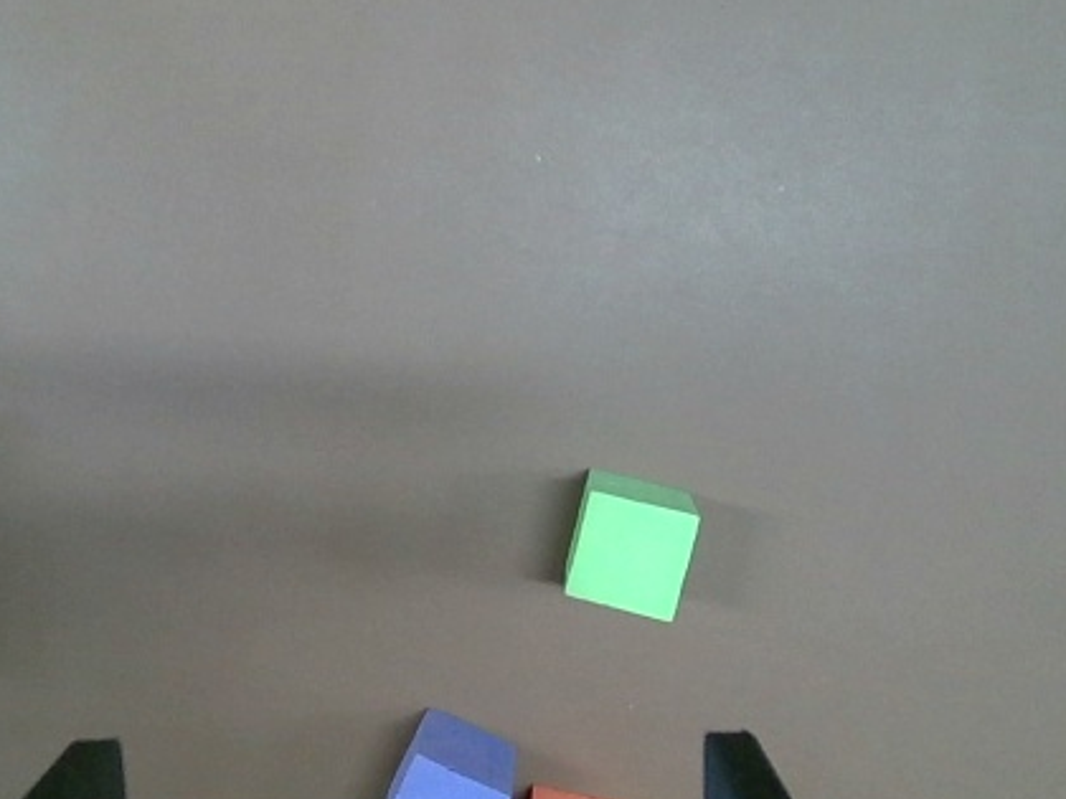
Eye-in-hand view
[request] Which would survive longer if the image were gradually cropped from the right: the purple-blue cube at (458, 772) or the green cube at (638, 526)?
[reply] the purple-blue cube
[request] With pixel x growing to the right, is the x of the purple-blue cube at (458, 772) minus the x of the green cube at (638, 526) positive or negative?
[reply] negative
[request] If the image were displayed upside down on a monitor, which of the purple-blue cube at (458, 772) or the green cube at (638, 526) would a viewer see further up the screen?
[reply] the purple-blue cube
